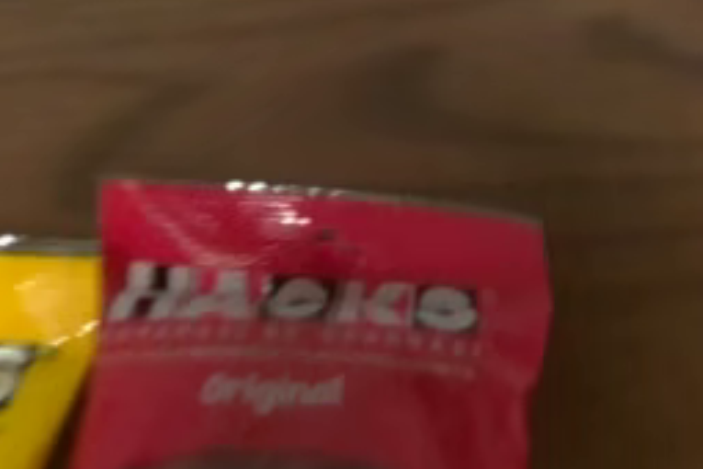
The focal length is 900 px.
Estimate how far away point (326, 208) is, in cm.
22.2
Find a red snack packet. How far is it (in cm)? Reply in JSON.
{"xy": [301, 453], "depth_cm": 18.2}
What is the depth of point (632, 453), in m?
0.21
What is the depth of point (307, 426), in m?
0.19
